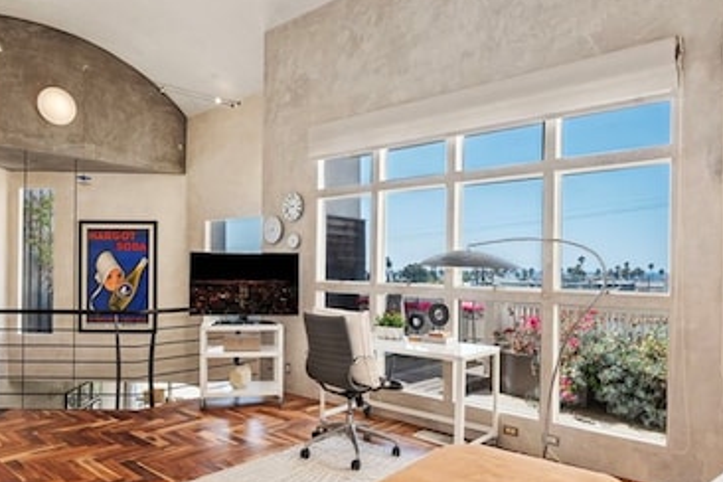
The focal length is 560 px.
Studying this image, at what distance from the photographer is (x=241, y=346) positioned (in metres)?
5.61

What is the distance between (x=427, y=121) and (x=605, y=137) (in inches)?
50.5

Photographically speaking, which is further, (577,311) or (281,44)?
(281,44)

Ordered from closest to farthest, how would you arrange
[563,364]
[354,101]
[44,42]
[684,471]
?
[684,471], [563,364], [354,101], [44,42]

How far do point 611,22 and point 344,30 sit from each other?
7.65 feet

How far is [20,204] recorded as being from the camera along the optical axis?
7.05 meters

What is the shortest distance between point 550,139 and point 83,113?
211 inches

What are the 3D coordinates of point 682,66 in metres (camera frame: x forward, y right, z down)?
(3.33, 1.79, -0.99)

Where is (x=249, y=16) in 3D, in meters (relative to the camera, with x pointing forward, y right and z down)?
(5.59, -1.13, -2.24)

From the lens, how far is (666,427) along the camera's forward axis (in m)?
3.44

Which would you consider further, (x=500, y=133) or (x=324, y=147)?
(x=324, y=147)

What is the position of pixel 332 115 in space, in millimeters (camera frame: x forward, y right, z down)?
(5168, -281, -1148)

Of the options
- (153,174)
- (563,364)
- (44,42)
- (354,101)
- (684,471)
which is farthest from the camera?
(153,174)

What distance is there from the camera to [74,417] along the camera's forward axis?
14.8ft

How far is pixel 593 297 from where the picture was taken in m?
3.77

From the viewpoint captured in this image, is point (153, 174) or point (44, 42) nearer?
point (44, 42)

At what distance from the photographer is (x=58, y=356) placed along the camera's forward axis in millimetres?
7231

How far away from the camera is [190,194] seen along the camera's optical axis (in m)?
7.63

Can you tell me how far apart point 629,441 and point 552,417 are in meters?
0.50

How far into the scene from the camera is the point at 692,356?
3.29 meters

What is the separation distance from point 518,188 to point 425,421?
199cm

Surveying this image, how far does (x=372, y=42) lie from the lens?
16.1 ft

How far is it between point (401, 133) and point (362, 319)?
168cm
